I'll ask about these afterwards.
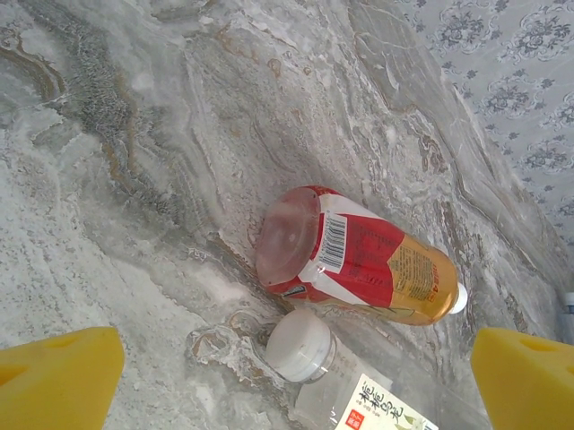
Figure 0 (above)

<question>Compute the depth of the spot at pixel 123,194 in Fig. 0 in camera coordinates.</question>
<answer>The depth of the spot at pixel 123,194 in Fig. 0 is 199mm.</answer>
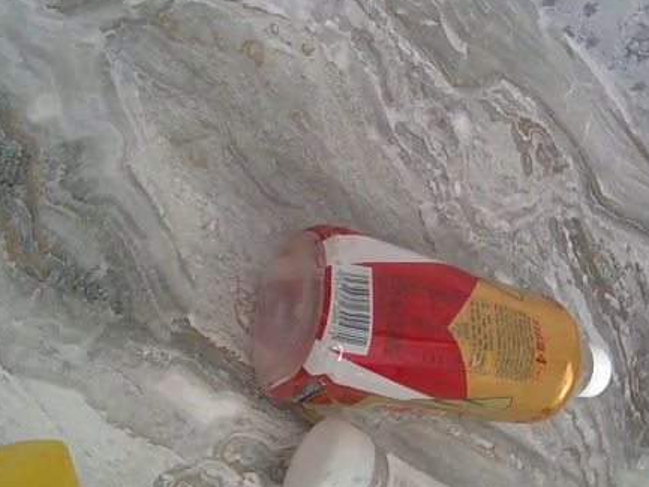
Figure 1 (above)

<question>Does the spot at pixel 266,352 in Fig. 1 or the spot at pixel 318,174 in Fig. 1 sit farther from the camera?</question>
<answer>Of the spot at pixel 266,352 in Fig. 1 and the spot at pixel 318,174 in Fig. 1, the more remote from the camera is the spot at pixel 318,174 in Fig. 1.</answer>
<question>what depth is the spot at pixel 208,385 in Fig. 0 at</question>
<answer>The picture puts the spot at pixel 208,385 in Fig. 0 at a depth of 205mm.</answer>
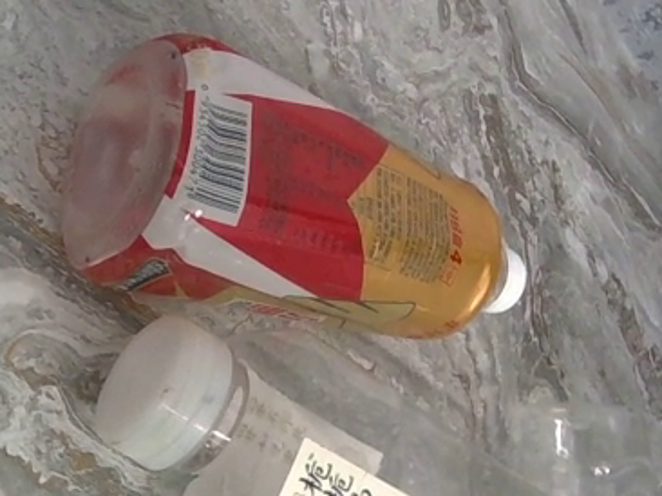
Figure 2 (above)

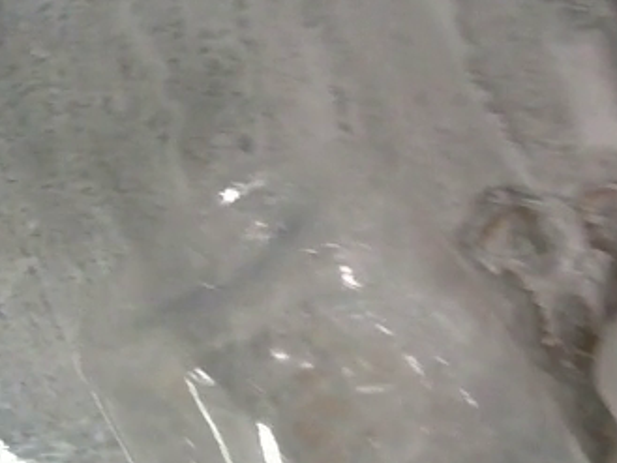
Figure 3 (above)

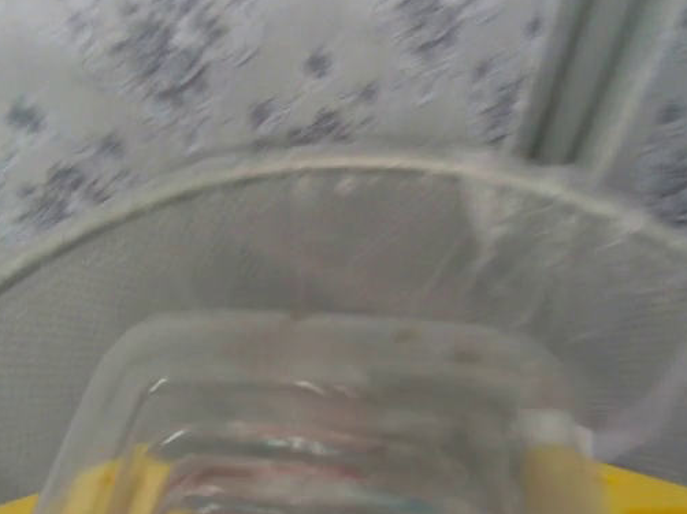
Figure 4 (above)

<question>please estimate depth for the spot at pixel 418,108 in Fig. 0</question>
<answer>The distance from the camera to the spot at pixel 418,108 in Fig. 0 is 396mm.</answer>
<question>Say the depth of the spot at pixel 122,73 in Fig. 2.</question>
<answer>The spot at pixel 122,73 in Fig. 2 is at a depth of 197mm.</answer>
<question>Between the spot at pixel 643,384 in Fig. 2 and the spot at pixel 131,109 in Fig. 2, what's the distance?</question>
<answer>The vector from the spot at pixel 643,384 in Fig. 2 to the spot at pixel 131,109 in Fig. 2 has a length of 403mm.</answer>
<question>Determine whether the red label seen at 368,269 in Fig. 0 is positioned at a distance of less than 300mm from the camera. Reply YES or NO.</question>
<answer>YES</answer>
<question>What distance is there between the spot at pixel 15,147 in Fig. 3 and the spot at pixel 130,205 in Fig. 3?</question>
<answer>The spot at pixel 15,147 in Fig. 3 and the spot at pixel 130,205 in Fig. 3 are 24mm apart.</answer>
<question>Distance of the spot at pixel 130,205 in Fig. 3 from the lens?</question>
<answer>The distance from the camera to the spot at pixel 130,205 in Fig. 3 is 146mm.</answer>
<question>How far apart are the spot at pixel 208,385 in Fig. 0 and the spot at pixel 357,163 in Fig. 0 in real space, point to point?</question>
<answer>A straight line from the spot at pixel 208,385 in Fig. 0 to the spot at pixel 357,163 in Fig. 0 would be 214mm long.</answer>
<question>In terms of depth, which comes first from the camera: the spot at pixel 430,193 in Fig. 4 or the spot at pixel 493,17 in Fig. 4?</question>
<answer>Depth-wise, of the spot at pixel 430,193 in Fig. 4 and the spot at pixel 493,17 in Fig. 4, the nearer is the spot at pixel 430,193 in Fig. 4.</answer>
